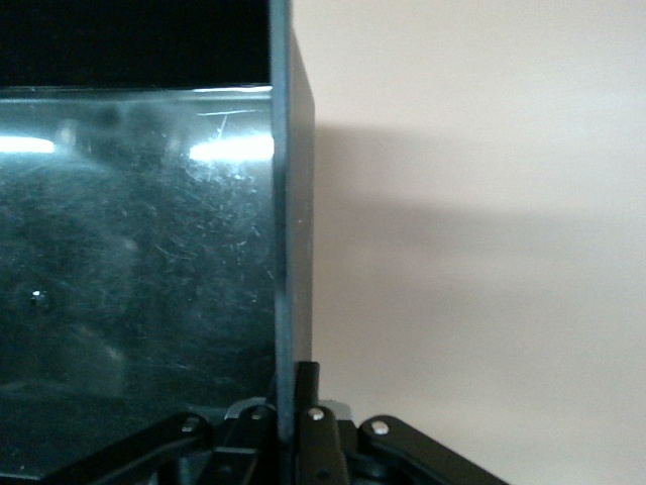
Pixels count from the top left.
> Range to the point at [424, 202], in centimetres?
28.0
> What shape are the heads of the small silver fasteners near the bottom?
Round
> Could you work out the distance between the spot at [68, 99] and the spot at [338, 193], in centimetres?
16.9
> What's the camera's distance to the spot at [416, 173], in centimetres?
27.5
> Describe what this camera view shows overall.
A dark, glossy, scratched surface with bright light reflections fills the left side, ending at an upright edge. To the right is a plain, pale surface with soft shadows. Black gripper parts with metal screws show along the bottom.
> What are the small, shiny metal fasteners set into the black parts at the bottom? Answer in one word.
Screws
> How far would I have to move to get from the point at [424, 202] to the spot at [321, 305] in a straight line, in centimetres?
10.8
